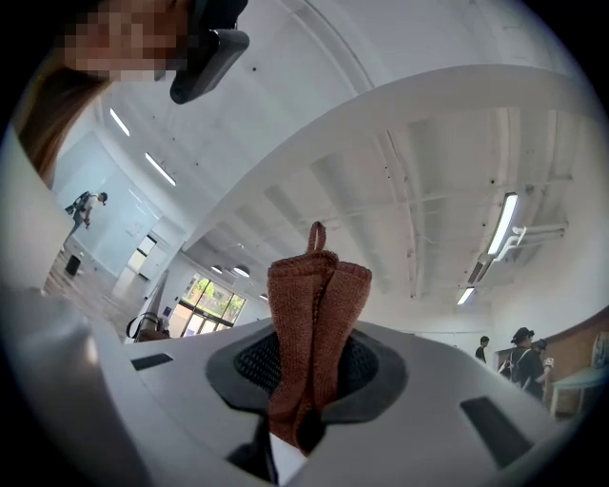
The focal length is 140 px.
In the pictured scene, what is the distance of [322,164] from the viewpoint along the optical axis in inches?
95.52

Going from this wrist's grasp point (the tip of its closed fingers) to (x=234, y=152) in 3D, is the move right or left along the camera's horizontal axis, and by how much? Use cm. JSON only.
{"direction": "left", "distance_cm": 177.7}

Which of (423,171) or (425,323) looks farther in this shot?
(425,323)

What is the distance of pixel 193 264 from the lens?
22.149 ft

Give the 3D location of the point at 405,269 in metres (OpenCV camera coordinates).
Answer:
(2.962, 0.705, 3.849)

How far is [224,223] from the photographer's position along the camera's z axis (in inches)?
209.43

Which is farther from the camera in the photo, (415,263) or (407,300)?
(407,300)

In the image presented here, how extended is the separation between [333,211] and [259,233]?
3.00m

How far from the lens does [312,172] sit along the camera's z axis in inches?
103.88

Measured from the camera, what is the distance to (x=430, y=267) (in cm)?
327.8

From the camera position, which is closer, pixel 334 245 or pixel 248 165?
pixel 248 165

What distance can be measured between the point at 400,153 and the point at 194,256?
370.53 inches

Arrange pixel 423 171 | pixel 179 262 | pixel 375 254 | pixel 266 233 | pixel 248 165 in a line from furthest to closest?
pixel 179 262, pixel 266 233, pixel 375 254, pixel 248 165, pixel 423 171

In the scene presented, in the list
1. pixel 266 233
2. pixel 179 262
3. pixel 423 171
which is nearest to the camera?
pixel 423 171

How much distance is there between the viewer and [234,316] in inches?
333.11

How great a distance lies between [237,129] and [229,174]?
1.35 meters

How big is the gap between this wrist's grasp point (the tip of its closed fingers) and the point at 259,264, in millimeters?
7996

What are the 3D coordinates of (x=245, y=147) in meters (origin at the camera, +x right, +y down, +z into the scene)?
(-1.413, -2.247, 2.754)

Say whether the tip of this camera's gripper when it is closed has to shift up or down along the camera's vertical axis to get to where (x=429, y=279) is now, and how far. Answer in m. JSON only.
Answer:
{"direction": "down", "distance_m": 0.979}

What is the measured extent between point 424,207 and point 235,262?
9093 mm

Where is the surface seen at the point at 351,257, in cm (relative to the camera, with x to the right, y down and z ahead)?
(136.8, 34.3, 440.4)

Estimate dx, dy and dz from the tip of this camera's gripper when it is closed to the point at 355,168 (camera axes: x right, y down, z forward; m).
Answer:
(0.827, -1.399, 2.145)

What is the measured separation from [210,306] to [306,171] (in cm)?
926.9

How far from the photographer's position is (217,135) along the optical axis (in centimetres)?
259.4

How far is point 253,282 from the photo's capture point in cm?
858.1

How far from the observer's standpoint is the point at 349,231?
136.33 inches

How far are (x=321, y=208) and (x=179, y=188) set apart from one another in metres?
5.90
